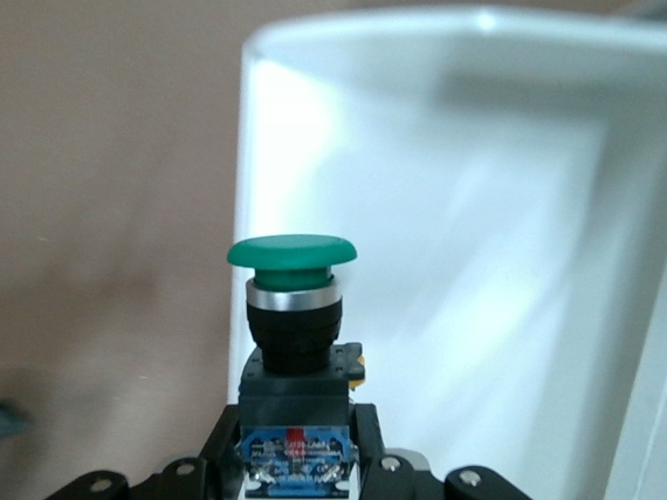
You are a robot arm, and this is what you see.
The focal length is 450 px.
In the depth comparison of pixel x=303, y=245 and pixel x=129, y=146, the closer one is pixel x=303, y=245.
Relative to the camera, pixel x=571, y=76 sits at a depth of 8.1 inches.
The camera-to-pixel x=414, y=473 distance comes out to 4.5 inches.
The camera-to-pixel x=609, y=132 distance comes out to 8.9 inches.
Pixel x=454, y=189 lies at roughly 9.9 inches from the camera.
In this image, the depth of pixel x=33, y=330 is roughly 11.4 inches.
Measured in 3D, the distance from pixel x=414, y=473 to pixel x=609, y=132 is 7.8 inches.
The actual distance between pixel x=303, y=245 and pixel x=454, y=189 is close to 5.6 inches.
